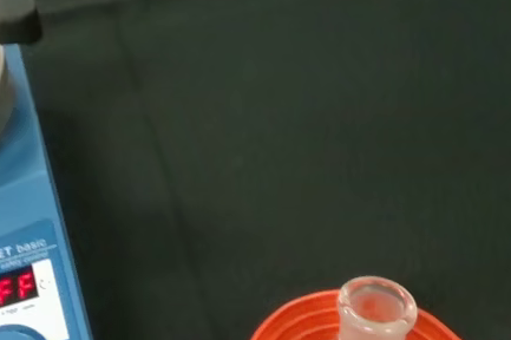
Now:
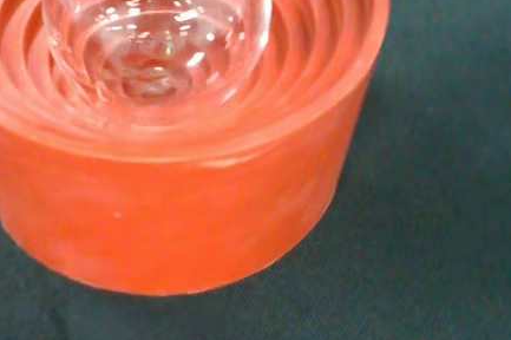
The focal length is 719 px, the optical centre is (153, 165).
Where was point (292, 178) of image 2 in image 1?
out of view
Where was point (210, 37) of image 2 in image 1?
out of view
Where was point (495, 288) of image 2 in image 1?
out of view
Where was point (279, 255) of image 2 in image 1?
out of view
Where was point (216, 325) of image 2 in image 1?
out of view
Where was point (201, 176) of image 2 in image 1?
out of view
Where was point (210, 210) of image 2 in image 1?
out of view
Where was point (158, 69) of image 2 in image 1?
out of view
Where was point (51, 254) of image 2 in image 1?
out of view
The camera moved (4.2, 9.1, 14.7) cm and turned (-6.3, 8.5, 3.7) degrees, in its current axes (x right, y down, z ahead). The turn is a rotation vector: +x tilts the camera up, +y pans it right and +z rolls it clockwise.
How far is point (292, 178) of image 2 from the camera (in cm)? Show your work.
In image 1: out of view, so can't triangulate
Depth ≈ 14.2 cm
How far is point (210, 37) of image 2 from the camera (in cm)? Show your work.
In image 1: out of view, so can't triangulate
Depth ≈ 15.0 cm
